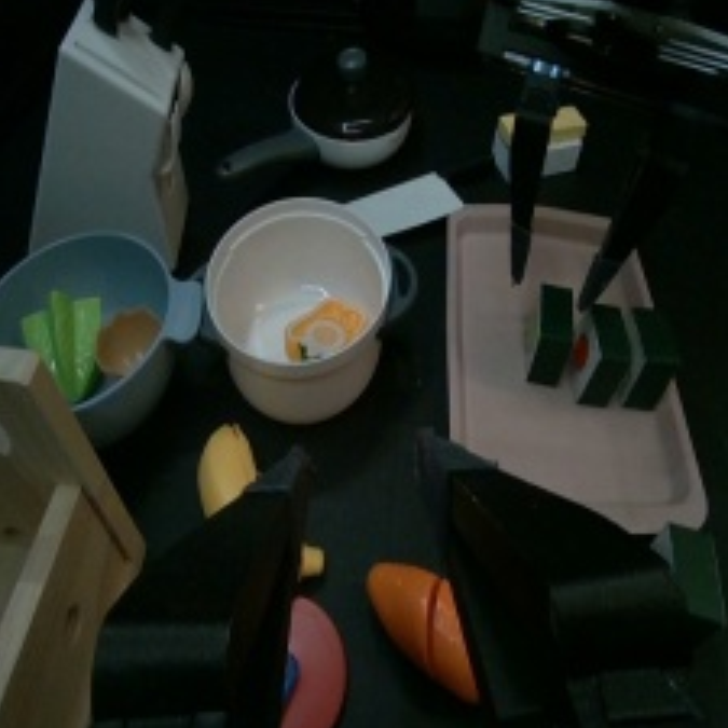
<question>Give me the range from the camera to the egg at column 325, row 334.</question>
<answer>36.0 cm</answer>
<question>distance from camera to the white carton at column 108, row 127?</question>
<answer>35.6 cm</answer>
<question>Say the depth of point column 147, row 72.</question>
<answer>35.5 cm</answer>
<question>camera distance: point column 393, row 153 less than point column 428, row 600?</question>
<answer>No</answer>
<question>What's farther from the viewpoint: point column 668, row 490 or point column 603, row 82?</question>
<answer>Point column 668, row 490</answer>
